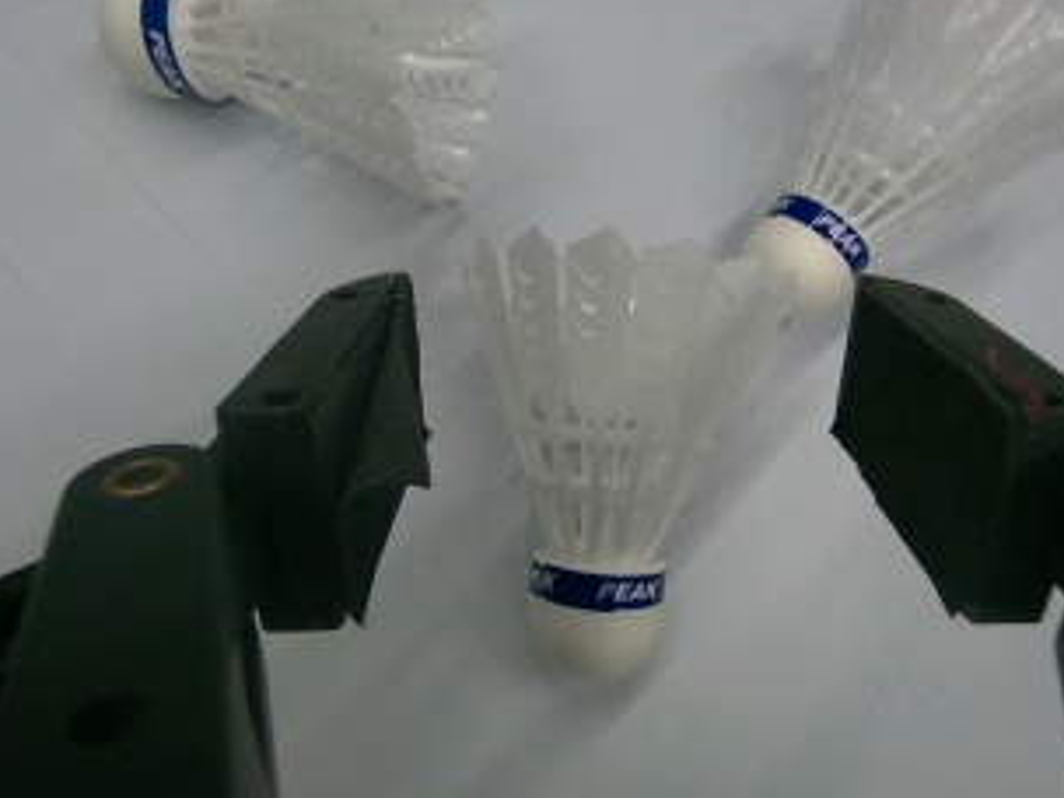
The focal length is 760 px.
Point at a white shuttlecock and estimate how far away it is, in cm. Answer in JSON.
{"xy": [334, 40], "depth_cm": 13.4}
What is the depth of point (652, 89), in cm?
19.9
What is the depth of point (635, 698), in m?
0.152
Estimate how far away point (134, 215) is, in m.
0.163
